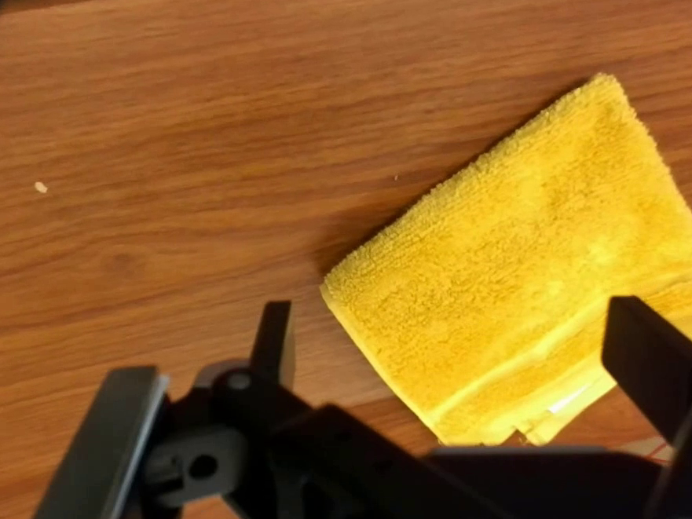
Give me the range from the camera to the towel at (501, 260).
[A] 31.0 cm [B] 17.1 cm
A

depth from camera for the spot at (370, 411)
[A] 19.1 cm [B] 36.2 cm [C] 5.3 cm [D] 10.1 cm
B

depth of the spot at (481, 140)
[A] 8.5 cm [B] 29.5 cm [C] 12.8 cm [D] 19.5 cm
B

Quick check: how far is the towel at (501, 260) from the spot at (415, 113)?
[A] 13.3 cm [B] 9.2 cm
B

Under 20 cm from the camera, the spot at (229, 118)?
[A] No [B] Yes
A

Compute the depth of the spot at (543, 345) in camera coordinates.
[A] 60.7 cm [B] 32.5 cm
B

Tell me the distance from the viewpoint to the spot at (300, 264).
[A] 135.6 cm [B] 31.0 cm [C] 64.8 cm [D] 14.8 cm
B

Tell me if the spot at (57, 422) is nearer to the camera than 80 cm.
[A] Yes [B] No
A

